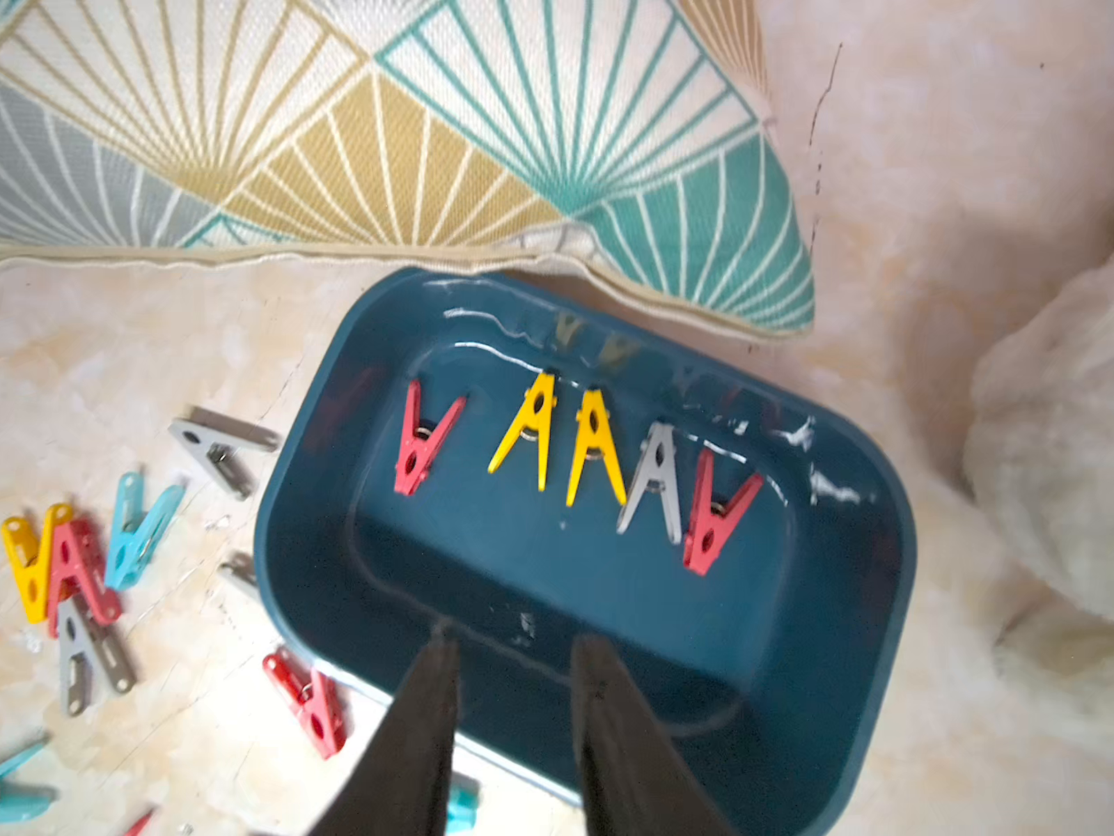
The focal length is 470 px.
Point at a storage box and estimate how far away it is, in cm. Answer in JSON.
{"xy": [814, 651], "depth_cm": 20.1}
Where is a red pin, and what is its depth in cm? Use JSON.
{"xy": [307, 702], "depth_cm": 23.3}
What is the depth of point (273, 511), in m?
0.192
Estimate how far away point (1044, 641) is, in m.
0.213
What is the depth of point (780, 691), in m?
0.210
